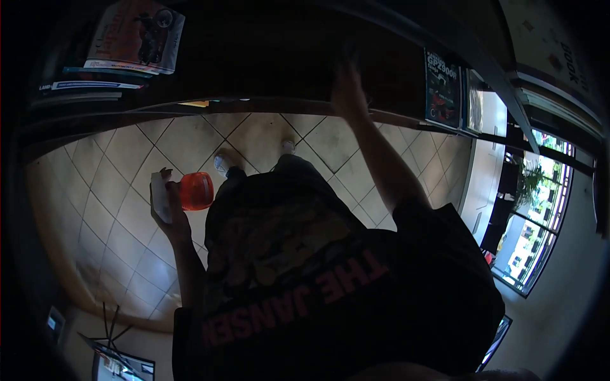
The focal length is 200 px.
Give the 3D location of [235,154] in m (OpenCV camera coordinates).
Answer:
(-0.546, -0.257, 1.321)

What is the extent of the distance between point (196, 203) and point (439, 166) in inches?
111.31

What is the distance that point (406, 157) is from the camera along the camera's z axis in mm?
2037

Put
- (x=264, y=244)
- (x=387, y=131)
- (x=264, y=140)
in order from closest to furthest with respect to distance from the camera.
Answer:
(x=264, y=244) → (x=264, y=140) → (x=387, y=131)

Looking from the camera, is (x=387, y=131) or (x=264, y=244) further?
(x=387, y=131)

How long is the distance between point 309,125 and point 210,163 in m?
0.803

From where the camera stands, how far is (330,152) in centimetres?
162.2

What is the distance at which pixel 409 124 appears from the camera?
3.623 feet

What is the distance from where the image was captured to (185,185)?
0.351m

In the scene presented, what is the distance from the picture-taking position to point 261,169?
1.448 metres

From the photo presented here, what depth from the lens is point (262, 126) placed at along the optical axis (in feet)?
4.473

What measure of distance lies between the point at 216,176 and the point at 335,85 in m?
1.101

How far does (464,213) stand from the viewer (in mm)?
1402

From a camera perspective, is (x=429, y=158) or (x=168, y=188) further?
(x=429, y=158)

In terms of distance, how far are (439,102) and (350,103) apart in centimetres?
45.1

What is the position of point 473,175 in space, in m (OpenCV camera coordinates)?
(1.491, -0.130, 1.327)

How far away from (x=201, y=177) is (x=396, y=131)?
1.919 meters

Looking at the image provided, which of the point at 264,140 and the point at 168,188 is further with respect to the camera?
the point at 264,140

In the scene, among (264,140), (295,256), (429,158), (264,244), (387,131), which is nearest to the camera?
(295,256)

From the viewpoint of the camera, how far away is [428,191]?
92.63 inches

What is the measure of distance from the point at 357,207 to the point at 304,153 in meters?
0.830

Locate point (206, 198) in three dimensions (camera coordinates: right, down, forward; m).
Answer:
(-0.252, 0.021, 0.422)

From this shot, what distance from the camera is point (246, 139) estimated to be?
1.382 meters
